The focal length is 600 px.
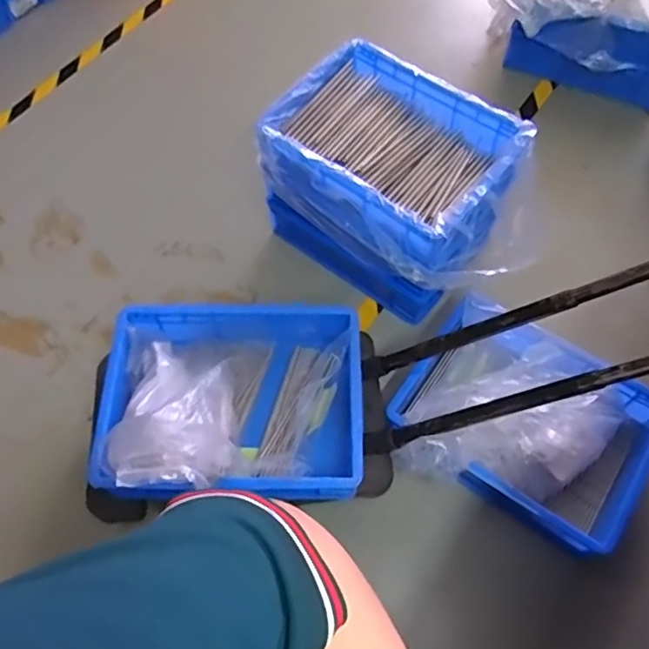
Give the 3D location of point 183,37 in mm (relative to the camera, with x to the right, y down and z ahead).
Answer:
(-383, -781, 1635)

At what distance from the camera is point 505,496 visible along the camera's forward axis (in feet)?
3.239

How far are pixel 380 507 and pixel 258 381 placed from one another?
1.042ft

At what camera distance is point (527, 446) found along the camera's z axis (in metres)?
0.973

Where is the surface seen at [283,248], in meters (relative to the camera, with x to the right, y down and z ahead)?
(-0.090, -0.165, 1.301)

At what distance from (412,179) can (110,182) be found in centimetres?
91.6

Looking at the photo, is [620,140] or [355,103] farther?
[620,140]

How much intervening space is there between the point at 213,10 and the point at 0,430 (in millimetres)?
1221

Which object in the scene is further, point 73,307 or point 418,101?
point 73,307

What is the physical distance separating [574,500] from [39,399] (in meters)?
1.008

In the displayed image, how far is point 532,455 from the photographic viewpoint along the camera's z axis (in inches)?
38.79

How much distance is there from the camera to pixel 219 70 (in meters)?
1.685

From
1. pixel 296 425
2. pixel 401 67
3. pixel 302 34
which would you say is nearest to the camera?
pixel 296 425

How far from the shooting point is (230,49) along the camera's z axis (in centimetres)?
167.2

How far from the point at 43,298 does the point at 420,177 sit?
80.2 cm

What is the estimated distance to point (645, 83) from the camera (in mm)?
1336

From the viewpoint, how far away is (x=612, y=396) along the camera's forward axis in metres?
0.998

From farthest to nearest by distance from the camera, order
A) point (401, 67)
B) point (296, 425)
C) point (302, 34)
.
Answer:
point (302, 34) → point (401, 67) → point (296, 425)

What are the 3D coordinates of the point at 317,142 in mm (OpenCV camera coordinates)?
(-13, -326, 1073)

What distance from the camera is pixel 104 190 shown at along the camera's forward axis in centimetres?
159.3

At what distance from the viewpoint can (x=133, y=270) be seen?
4.135 feet

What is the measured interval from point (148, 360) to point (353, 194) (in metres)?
0.439

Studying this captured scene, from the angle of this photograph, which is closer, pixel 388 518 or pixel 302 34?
pixel 388 518
